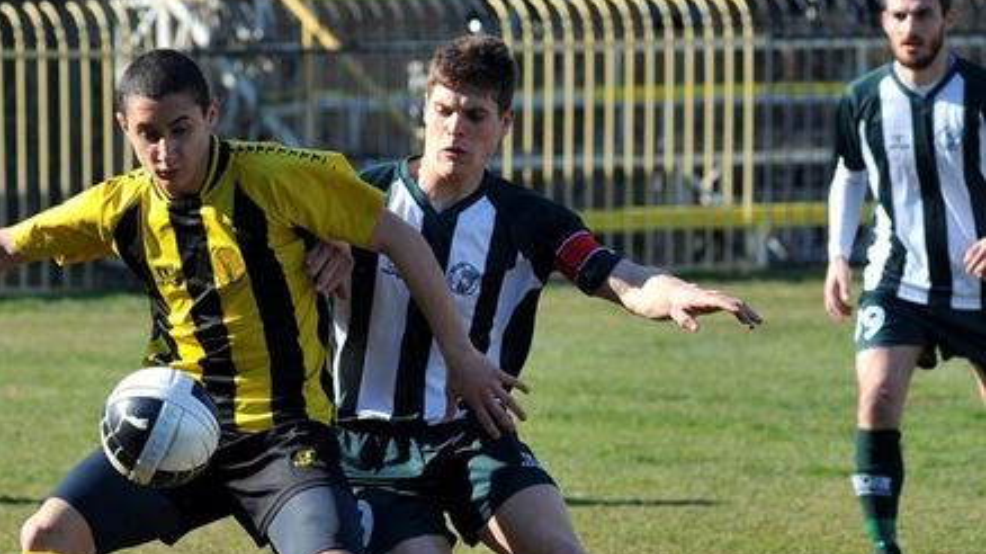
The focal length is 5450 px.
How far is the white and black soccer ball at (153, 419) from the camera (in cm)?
1201.6
